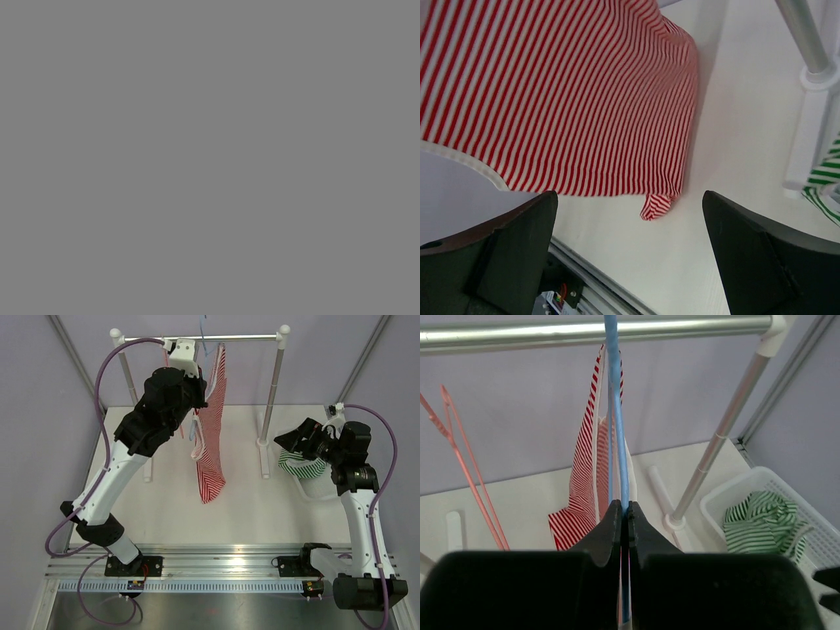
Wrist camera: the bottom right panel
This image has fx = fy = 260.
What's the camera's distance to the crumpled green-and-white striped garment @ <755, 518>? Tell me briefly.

The depth is 587 mm.

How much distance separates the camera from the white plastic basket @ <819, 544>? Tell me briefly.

Maybe 643 mm.

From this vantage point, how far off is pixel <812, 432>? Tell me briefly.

Depth: 706 mm.

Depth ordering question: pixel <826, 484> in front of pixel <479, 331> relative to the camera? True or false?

false

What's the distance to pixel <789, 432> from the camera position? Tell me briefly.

Approximately 773 mm.

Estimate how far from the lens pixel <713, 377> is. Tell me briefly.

Close to 661 mm.

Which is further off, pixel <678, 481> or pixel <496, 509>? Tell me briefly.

Probably pixel <678, 481>.

